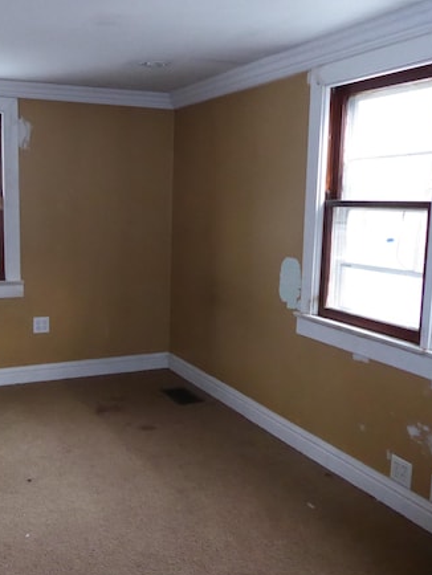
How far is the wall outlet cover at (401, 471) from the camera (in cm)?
279.9
